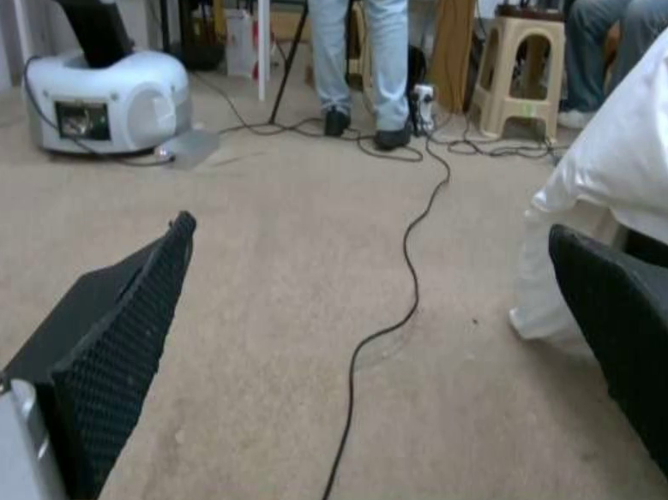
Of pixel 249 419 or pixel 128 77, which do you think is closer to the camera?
pixel 249 419

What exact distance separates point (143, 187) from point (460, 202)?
3.345ft

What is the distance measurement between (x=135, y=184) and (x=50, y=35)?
1.777m

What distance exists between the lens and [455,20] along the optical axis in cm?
234.3

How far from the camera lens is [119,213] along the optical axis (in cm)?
118.4

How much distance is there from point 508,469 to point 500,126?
65.03 inches

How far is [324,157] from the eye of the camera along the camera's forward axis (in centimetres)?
165.2

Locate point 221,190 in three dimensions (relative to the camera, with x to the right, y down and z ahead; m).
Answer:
(-0.358, -0.142, 1.353)

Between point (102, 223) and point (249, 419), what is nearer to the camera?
point (249, 419)

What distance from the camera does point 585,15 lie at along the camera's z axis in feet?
7.112

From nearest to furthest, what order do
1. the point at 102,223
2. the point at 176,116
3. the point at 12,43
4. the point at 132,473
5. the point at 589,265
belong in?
the point at 589,265, the point at 132,473, the point at 102,223, the point at 176,116, the point at 12,43

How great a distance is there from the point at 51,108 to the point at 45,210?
373mm

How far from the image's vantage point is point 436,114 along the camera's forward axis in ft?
7.641

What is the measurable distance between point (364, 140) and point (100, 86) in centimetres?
101.0

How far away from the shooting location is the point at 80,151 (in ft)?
4.775

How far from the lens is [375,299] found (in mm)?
936

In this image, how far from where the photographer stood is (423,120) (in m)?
1.980

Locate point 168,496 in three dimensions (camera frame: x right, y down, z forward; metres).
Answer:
(-0.219, 0.245, 0.560)

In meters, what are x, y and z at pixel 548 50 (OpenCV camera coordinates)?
(1.025, -0.718, 1.983)

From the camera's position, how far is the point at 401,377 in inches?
29.67

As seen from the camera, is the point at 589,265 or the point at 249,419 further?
the point at 249,419

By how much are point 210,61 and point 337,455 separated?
2.701 m

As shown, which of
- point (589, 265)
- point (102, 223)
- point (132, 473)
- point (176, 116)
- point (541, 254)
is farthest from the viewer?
point (176, 116)
